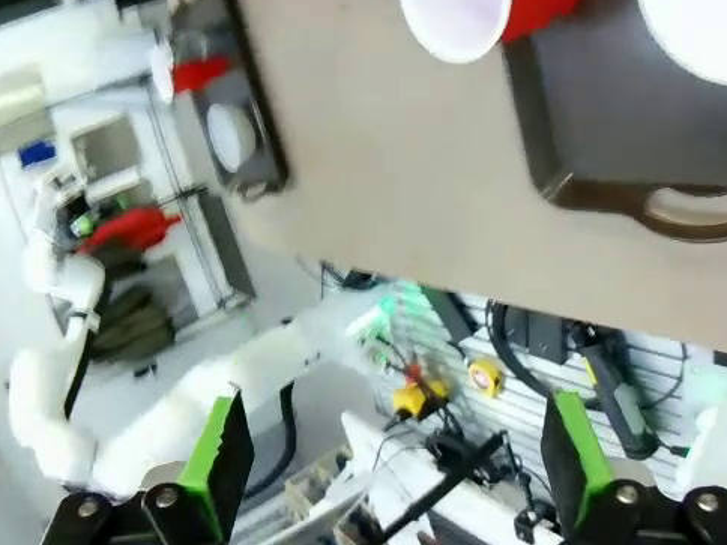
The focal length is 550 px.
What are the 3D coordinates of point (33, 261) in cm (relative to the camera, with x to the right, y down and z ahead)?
(-63.5, -1.6, 91.8)

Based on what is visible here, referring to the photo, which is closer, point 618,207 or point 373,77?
point 618,207

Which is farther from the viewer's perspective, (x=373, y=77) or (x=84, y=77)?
(x=84, y=77)

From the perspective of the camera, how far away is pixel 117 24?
3.152 m

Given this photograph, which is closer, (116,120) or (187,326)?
(116,120)

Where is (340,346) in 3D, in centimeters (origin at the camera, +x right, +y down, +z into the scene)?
(-4.6, 14.4, 105.7)

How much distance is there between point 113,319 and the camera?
365.7cm

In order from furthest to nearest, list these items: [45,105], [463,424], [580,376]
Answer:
[45,105]
[463,424]
[580,376]

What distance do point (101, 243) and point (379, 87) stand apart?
3.329 meters

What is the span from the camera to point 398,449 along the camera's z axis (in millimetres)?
1189

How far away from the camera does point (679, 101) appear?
0.318m

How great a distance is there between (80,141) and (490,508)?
11.152ft

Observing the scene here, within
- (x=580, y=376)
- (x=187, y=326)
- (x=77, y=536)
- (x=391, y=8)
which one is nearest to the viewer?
(x=77, y=536)

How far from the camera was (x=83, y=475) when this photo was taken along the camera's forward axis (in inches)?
33.55

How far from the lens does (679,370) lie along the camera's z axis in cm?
57.8

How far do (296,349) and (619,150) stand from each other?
75.8 centimetres

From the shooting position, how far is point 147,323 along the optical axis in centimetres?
381.6

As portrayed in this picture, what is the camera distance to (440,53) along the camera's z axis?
0.340 meters

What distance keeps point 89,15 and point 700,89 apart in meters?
3.744

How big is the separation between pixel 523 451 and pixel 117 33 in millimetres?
3548

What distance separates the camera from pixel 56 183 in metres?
0.903

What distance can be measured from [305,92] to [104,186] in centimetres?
323.9

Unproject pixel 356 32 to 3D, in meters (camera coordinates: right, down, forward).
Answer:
(-0.009, -0.269, 0.570)
